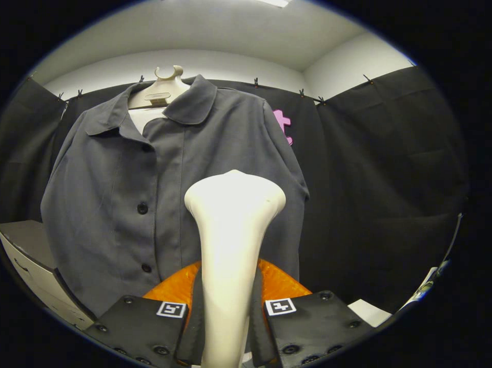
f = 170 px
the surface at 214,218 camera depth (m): 0.12
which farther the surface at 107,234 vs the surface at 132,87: surface at 132,87
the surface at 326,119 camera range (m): 1.12
